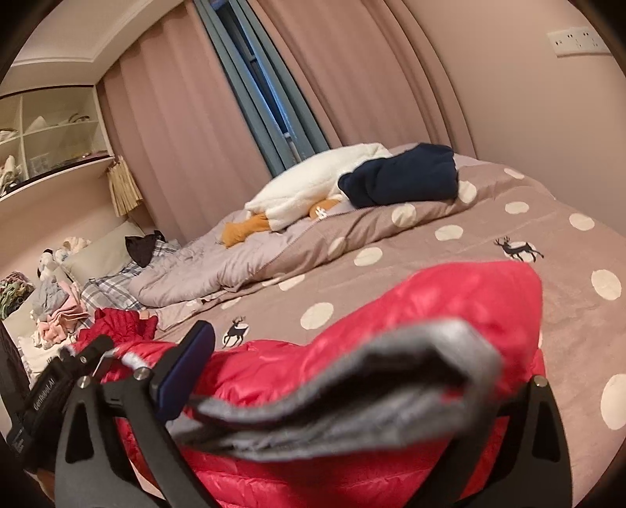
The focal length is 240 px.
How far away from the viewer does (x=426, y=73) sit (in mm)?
970

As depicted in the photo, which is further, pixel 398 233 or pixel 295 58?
pixel 295 58

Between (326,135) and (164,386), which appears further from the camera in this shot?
(326,135)

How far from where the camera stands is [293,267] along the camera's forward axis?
23.22 inches

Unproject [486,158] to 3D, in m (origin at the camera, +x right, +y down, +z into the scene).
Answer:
(1.045, -0.593, 1.072)

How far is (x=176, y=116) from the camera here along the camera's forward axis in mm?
1177

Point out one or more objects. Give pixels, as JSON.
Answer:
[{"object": "grey hem", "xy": [332, 383]}]

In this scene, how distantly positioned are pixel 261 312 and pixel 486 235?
1.666 ft

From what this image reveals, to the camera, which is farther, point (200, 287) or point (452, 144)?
point (452, 144)

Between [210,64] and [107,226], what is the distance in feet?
4.36

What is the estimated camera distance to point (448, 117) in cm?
107.0

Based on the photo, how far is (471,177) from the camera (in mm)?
519

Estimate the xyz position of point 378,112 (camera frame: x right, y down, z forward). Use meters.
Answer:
(0.366, -0.795, 1.112)

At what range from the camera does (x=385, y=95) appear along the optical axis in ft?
3.48

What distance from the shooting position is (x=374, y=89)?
1.05 metres

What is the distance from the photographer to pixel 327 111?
1128 mm

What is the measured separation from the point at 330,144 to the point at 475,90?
0.92 metres

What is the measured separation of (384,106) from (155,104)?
1.49 m
